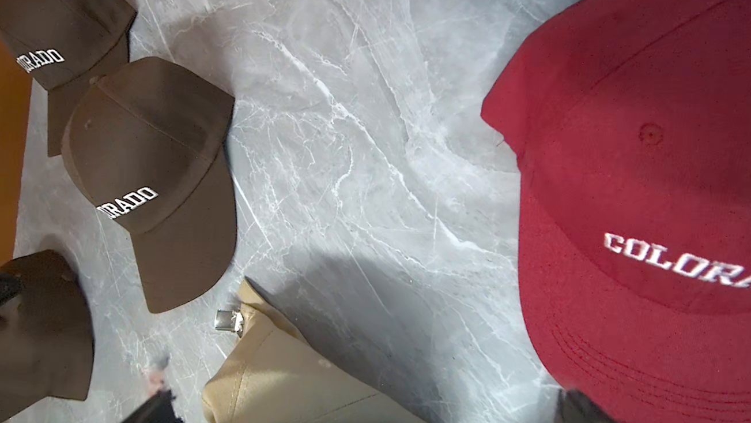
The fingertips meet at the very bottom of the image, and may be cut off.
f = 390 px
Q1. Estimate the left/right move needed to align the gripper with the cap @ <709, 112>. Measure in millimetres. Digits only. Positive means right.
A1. +124

